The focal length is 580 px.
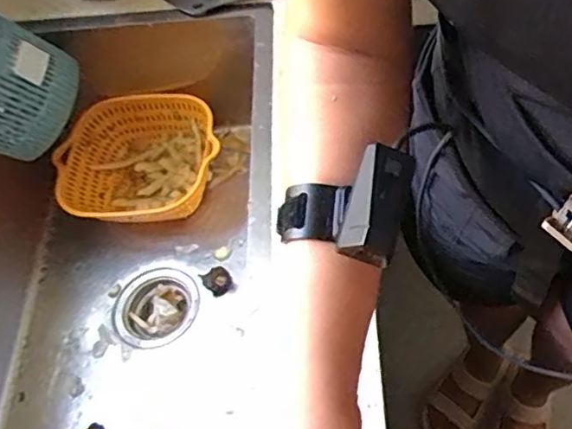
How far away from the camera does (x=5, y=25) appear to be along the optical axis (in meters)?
0.731

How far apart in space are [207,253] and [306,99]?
48.9cm

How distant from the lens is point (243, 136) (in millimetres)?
942

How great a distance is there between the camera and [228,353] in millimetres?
786

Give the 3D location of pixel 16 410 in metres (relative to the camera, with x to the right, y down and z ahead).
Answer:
(-0.304, 0.230, 0.781)

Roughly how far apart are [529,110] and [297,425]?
1.764 feet

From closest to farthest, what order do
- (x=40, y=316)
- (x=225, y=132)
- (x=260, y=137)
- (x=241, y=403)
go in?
1. (x=260, y=137)
2. (x=241, y=403)
3. (x=40, y=316)
4. (x=225, y=132)

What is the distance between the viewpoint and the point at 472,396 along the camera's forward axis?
3.812 feet

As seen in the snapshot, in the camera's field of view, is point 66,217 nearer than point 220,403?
No

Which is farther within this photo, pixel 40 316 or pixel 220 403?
pixel 40 316

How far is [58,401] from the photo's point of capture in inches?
30.63

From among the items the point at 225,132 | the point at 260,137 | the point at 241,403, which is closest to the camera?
the point at 260,137

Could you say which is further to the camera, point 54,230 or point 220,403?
point 54,230

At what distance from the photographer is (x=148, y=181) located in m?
0.921

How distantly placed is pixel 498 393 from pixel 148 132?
840 mm

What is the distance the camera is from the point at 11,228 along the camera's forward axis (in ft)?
2.742

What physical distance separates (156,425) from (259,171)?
333 mm

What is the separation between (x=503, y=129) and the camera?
347 mm

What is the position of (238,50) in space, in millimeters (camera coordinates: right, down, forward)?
(-67, -260, 949)

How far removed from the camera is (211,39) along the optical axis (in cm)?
92.6

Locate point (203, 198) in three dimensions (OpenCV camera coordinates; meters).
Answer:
(-0.111, -0.024, 0.894)

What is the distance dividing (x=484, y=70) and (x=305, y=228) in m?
0.145

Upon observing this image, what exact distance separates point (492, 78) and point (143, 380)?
62.1 cm
